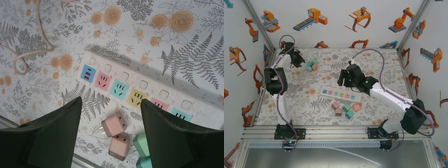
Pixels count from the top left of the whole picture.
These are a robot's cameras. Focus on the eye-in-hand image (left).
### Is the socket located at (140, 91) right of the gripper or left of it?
Right.

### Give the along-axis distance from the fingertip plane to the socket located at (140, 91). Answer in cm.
~8.2 centimeters.

